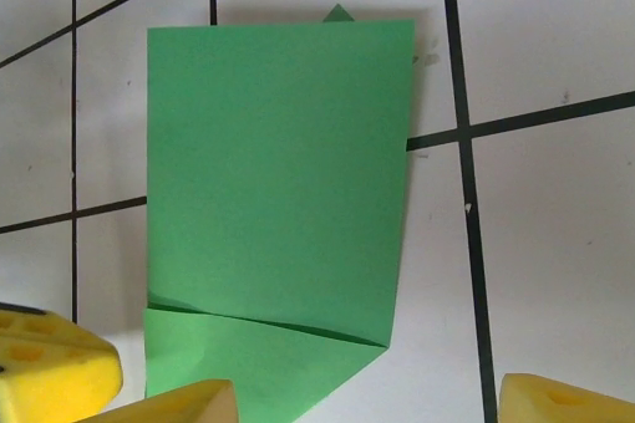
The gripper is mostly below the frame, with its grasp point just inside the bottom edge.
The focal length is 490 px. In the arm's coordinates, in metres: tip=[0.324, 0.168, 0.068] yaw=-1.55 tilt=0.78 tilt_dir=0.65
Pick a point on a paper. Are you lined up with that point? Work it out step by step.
Paper: pixel (278, 122)
Spot straight below the gripper: (464, 363)
Gap right in the picture ≈ -0.058 m
Gap up in the picture ≈ 0.079 m
Picture right, in the arm's axes = (cos(yaw), sin(yaw)) = (cos(-1.55), sin(-1.55)) = (0.021, -1.000)
Picture up, in the arm's axes = (-sin(yaw), cos(yaw)) = (1.000, 0.021)
Move = gap right × picture right + gap up × picture up = -0.058 × (0.021, -1.000) + 0.079 × (1.000, 0.021) = (0.078, 0.060) m
Target = tip + move = (0.324, 0.168) + (0.078, 0.060) = (0.402, 0.228) m
Distance to move = √(0.078² + 0.060²) = 0.098 m
Lined up (within 0.02 m)? 0.098 ≥ 0.02, so no
